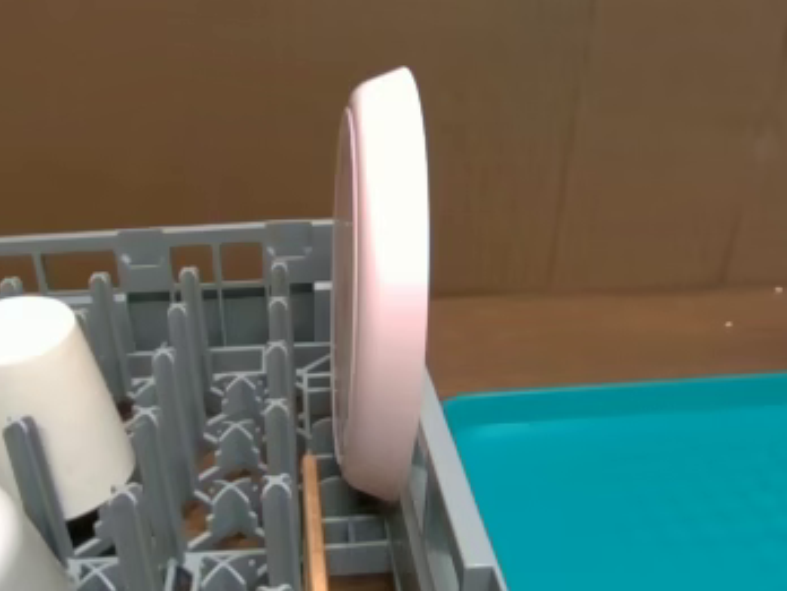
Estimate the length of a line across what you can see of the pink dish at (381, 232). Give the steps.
Actual size ≈ 15.7 cm
Opposite edges: (381, 78), (381, 497)
Apparent size = 497 - 78 = 419 px
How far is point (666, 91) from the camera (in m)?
0.526
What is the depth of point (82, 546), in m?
0.338
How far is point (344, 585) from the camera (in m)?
0.330
